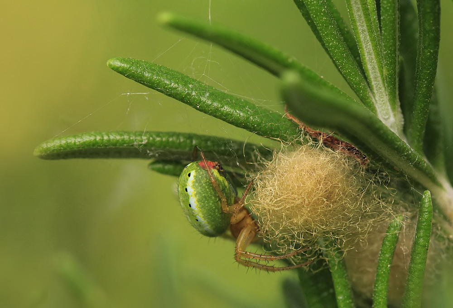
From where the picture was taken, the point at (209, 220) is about 3.6 cm away.
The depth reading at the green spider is 3.7 cm.
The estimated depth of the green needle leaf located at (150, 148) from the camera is 3.3 cm.
